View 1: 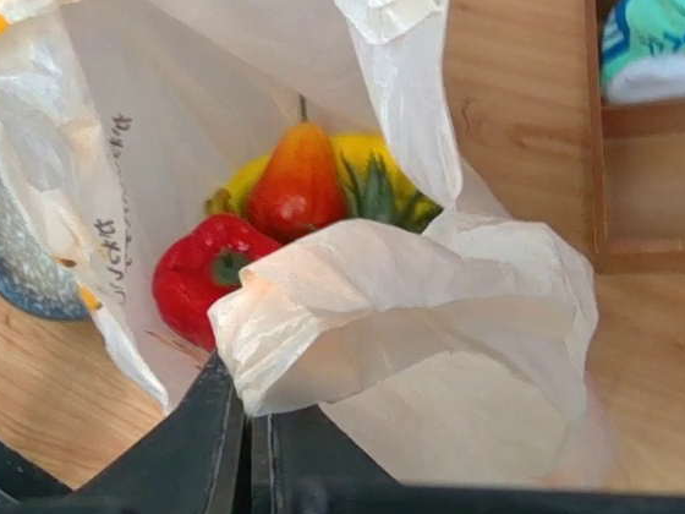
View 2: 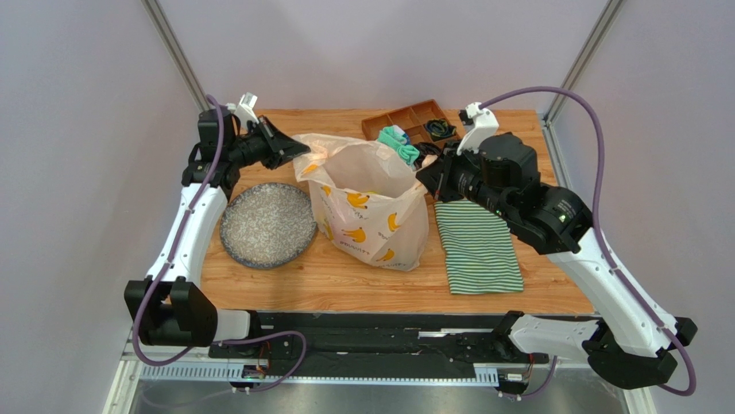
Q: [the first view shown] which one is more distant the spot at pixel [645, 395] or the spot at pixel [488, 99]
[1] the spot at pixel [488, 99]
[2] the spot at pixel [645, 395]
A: [1]
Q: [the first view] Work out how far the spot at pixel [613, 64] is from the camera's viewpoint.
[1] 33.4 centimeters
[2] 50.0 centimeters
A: [2]
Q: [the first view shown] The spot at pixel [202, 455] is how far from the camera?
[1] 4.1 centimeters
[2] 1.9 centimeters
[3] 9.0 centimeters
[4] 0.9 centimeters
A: [3]
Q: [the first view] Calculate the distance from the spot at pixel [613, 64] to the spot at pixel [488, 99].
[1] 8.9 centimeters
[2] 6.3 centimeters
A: [1]
